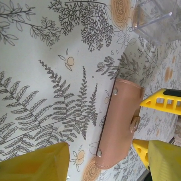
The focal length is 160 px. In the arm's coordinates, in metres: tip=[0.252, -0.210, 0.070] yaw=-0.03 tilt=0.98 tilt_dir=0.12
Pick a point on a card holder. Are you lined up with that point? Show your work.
Card holder: at (118, 123)
Where the gripper would land, going straight down: (49, 123)
Offset right in the image ≈ 0.074 m
Offset up in the image ≈ -0.030 m
Image right, in the arm's axes = (cos(yaw), sin(yaw)) = (cos(-0.03), sin(-0.03)) = (1.000, -0.030)
Image up, in the arm's axes = (-sin(yaw), cos(yaw)) = (0.030, 1.000)
Move = offset right · image right + offset up · image up = 0.074 · (1.000, -0.030) + (-0.030) · (0.030, 1.000) = (0.073, -0.032) m
Goal = tip + move = (0.252, -0.210) + (0.073, -0.032) = (0.325, -0.242) m
Distance to move = √(0.073² + (-0.032)²) = 0.080 m
Lined up (within 0.02 m)? 0.080 ≥ 0.02, so no
